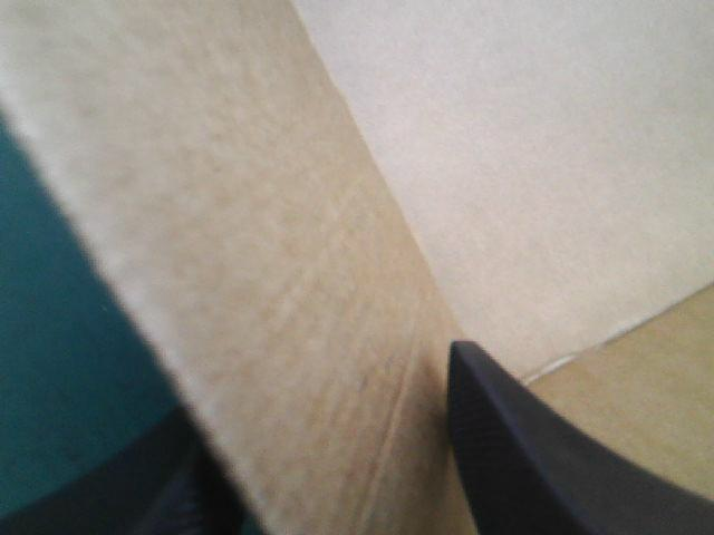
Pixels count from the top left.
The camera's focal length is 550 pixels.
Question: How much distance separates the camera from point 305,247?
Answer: 0.093 m

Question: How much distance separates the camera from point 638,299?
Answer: 0.186 m

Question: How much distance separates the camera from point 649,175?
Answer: 0.182 m

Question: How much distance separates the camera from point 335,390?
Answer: 0.084 m

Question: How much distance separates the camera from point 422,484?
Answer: 0.101 m

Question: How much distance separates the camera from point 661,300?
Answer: 0.187 m

